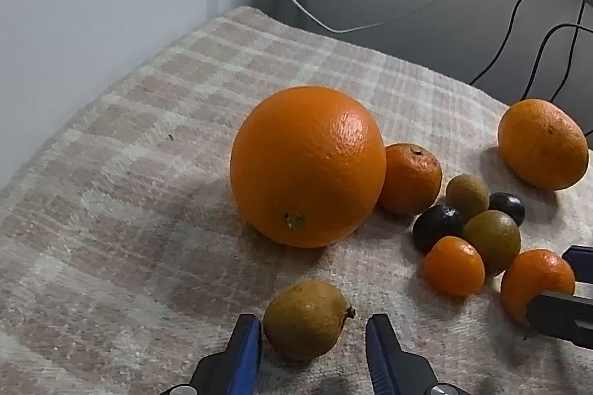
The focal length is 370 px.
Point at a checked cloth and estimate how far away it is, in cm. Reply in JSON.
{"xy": [80, 222], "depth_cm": 13.8}
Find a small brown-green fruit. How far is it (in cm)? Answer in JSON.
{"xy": [305, 328], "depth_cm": 10.9}
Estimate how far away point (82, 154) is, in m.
0.163
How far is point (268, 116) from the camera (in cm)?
12.9
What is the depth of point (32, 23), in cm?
12.1
